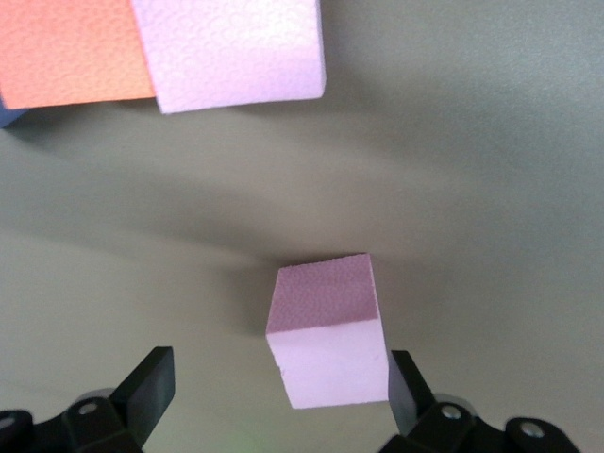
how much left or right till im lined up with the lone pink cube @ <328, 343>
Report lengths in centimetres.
Probably 2.3 cm right.
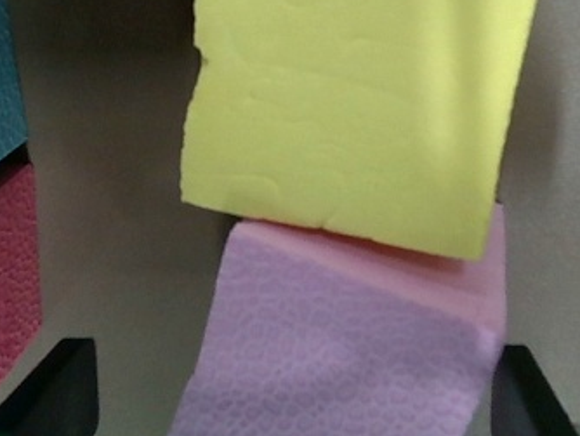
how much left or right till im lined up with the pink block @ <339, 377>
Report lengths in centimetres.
Probably 1.0 cm right.
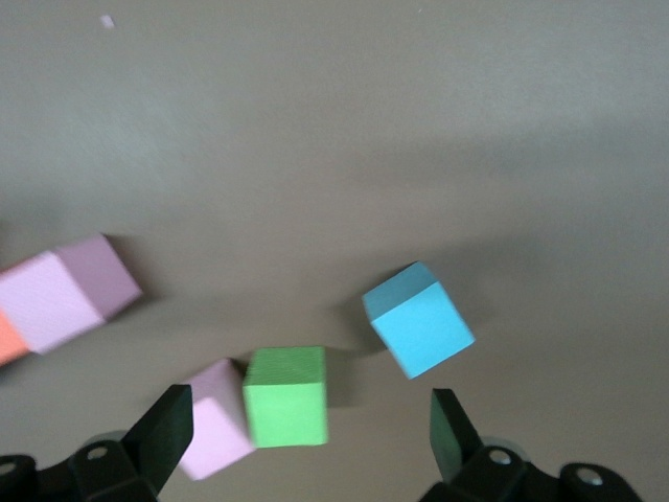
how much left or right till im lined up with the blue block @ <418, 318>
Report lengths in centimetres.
Probably 7.2 cm right.
